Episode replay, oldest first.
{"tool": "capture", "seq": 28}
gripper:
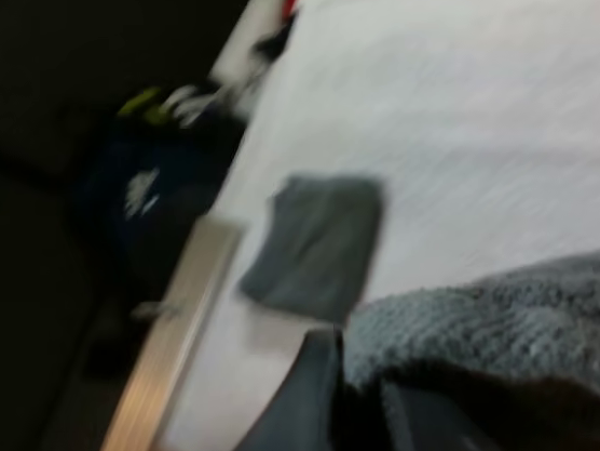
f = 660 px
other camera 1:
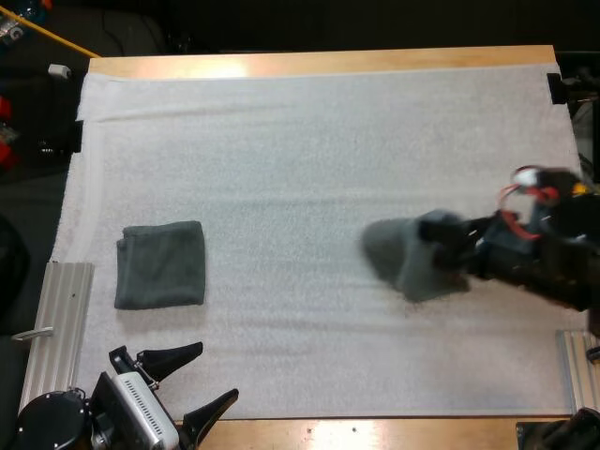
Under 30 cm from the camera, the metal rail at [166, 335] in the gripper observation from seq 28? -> nope
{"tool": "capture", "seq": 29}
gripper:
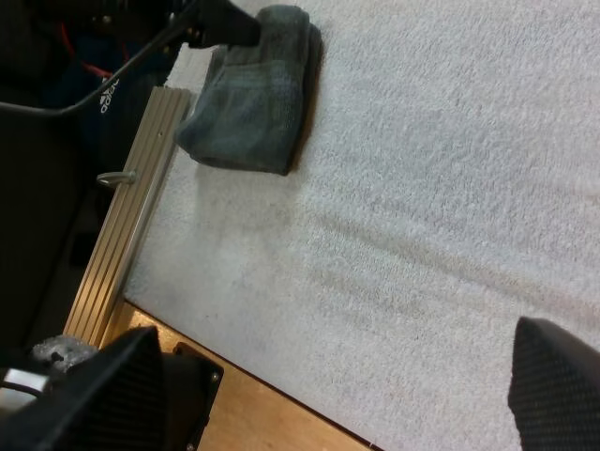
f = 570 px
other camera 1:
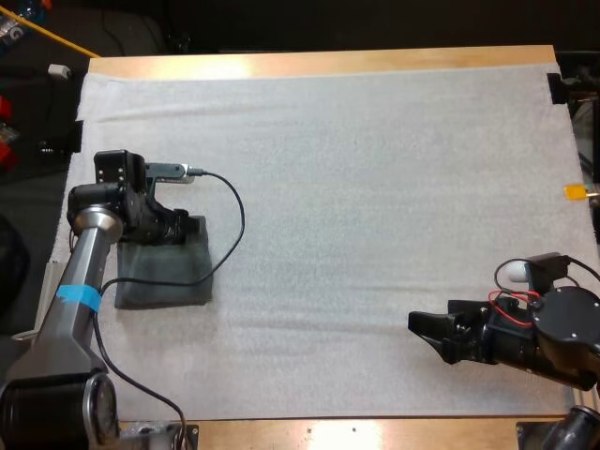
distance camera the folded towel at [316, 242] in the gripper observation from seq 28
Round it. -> 61 cm
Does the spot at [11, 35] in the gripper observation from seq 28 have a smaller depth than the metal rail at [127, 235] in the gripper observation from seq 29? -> nope
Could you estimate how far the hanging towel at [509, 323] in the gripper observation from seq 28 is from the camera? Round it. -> 10 cm
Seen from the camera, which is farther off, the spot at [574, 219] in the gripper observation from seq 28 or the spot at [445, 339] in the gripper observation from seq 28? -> the spot at [574, 219] in the gripper observation from seq 28
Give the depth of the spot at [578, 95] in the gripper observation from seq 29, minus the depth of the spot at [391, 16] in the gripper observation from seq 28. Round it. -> -33 cm
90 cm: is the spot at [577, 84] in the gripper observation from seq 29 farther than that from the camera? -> nope
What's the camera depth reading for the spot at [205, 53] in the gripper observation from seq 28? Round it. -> 150 cm
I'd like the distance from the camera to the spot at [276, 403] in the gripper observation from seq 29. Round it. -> 49 cm
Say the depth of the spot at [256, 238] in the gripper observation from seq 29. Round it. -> 57 cm
